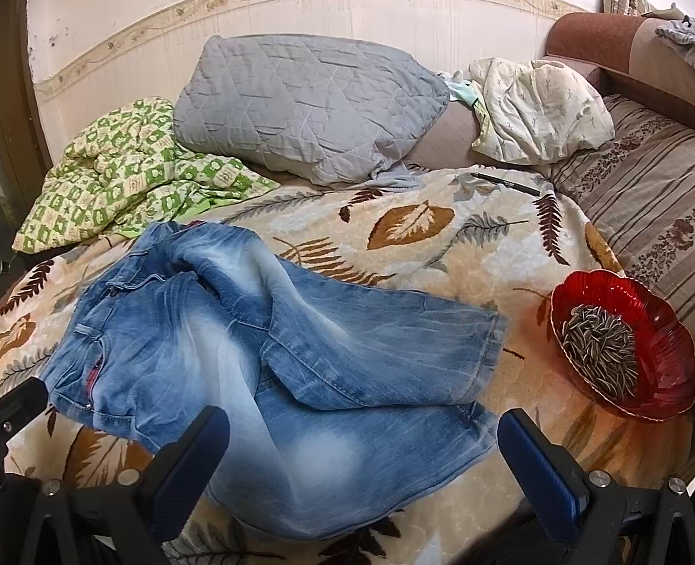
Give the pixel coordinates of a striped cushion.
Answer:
(681,227)

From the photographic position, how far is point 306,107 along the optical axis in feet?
1.80

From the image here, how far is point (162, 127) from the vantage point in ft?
1.92

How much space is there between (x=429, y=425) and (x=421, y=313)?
4.13 inches

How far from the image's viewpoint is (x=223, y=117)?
22.49 inches

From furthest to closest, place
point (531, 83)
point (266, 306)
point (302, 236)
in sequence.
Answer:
point (531, 83) > point (302, 236) > point (266, 306)

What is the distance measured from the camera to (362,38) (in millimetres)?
743

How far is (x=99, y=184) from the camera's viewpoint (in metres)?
0.55

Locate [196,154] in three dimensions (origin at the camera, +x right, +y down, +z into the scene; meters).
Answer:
(-0.339, -0.295, 0.632)

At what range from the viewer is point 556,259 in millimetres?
393

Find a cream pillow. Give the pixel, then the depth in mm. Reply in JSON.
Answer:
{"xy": [539, 111], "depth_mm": 560}

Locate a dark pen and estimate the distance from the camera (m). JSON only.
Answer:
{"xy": [508, 183], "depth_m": 0.587}

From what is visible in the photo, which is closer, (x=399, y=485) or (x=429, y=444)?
(x=399, y=485)

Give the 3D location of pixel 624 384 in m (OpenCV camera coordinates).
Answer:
(0.279, 0.095, 0.223)

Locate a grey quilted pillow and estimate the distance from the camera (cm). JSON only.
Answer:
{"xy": [308, 106], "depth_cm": 54.9}

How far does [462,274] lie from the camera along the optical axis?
1.165 feet

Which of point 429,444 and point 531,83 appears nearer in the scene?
point 429,444

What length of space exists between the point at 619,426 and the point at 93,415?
0.50 m

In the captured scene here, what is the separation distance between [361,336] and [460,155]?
57.1 cm

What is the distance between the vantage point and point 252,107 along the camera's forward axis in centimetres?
56.2

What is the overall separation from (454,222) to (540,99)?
0.42 meters

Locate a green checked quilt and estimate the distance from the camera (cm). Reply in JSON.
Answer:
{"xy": [130, 174], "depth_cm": 51.6}
